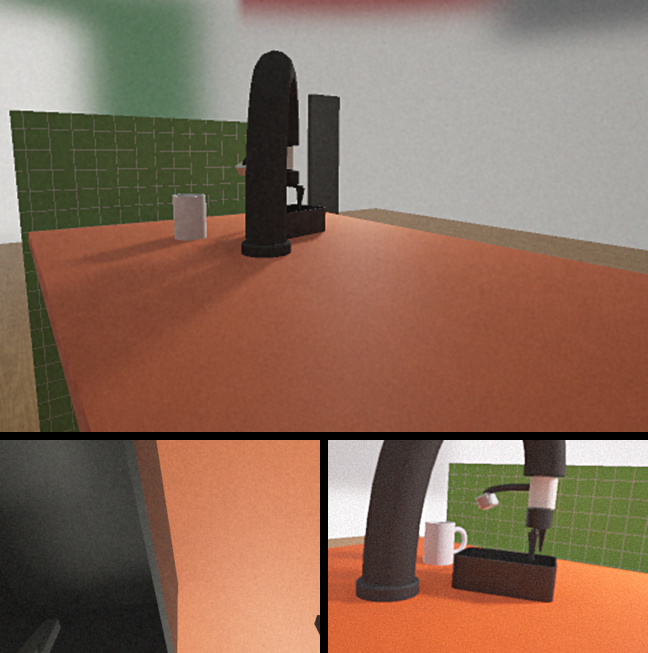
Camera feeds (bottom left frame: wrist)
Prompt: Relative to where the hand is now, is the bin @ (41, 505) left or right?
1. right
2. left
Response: 2

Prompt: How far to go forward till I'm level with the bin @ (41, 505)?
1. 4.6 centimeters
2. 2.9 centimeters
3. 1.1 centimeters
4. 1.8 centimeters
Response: 1

